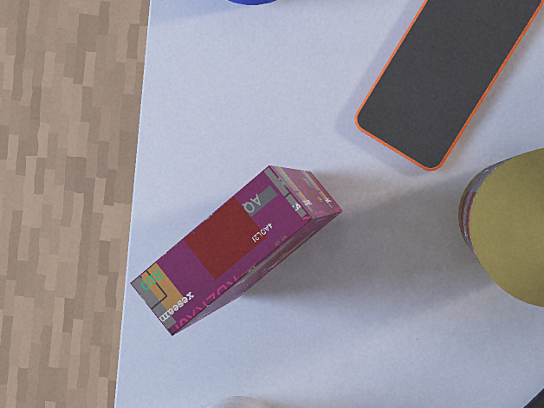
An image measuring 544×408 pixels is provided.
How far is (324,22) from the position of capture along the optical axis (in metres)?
0.601

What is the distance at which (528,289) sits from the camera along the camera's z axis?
0.384 meters

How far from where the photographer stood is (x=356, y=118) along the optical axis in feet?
1.938

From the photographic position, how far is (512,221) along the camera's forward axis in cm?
36.8

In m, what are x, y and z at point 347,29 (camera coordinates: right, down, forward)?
(0.053, -0.122, 0.599)

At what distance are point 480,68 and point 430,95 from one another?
38mm

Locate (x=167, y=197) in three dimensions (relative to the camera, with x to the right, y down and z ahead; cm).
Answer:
(-7.6, -0.4, 62.4)

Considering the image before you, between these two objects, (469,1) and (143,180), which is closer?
(469,1)

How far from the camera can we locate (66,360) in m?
1.471

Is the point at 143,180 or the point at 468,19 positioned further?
the point at 143,180

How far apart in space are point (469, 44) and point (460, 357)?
21.5 cm

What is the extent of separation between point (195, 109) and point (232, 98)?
29mm

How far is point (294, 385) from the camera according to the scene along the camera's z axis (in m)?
0.610

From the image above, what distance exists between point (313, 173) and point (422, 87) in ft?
0.318

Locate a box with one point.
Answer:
(236, 246)

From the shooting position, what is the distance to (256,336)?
614mm

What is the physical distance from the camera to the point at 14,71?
147.9cm
